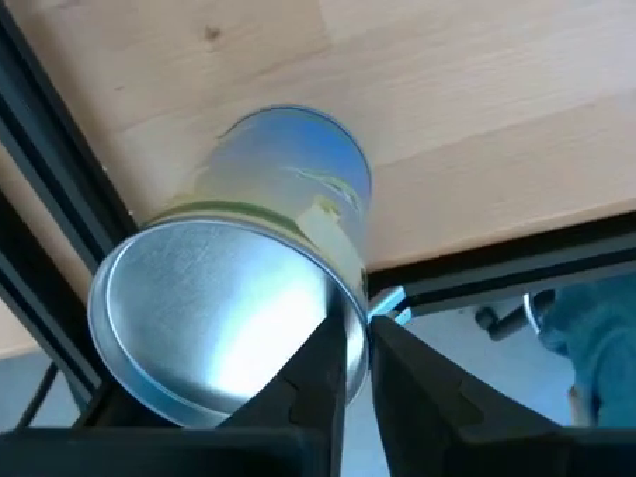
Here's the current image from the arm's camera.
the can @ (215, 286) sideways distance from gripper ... Left 3.1 cm.
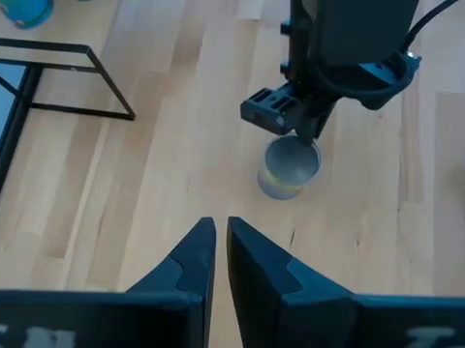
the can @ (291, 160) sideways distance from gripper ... Right 11.3 cm.
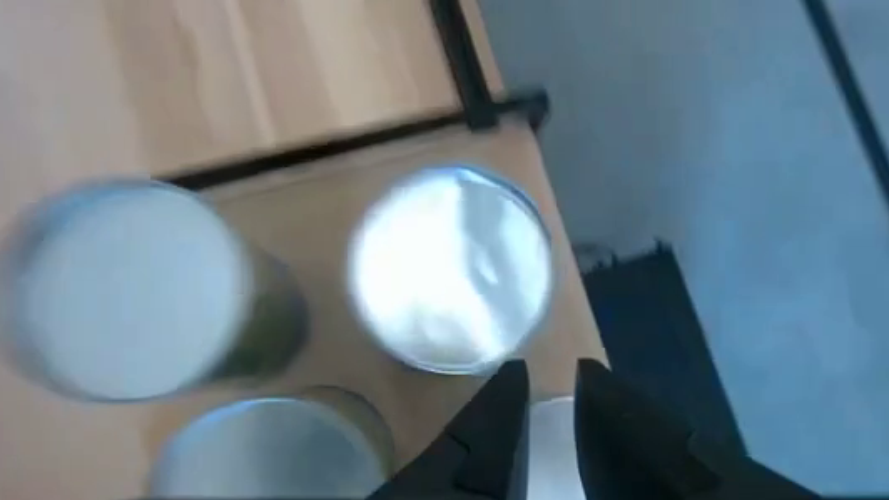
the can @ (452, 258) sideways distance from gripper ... Left 2.6 cm.
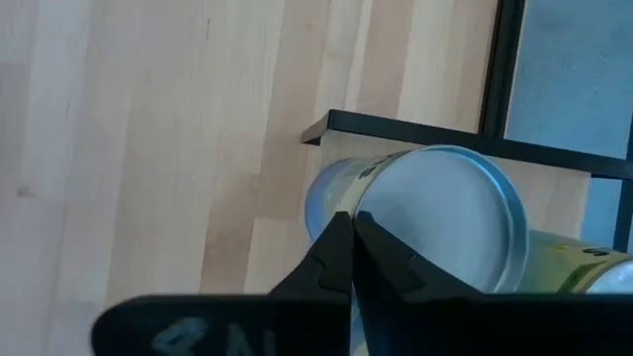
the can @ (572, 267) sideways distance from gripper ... Right 9.7 cm.
